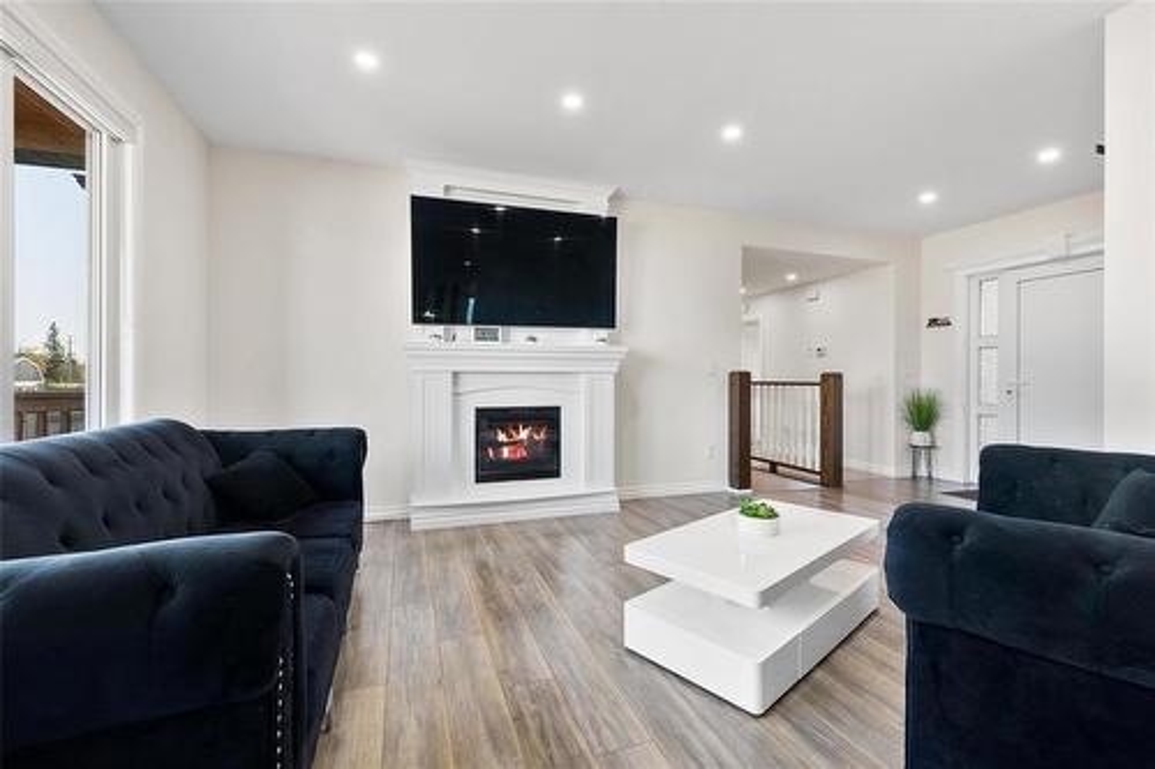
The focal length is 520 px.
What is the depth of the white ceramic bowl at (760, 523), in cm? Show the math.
Endpoints: (737, 523), (779, 527)
Actual size ≈ 17.7 cm
Size in pixels = √((779 - 737)² + (527 - 523)²) = 42 px
Depth = focal length × actual size / size in pixels = 520 × 17.7 / 42 = 219.1 cm
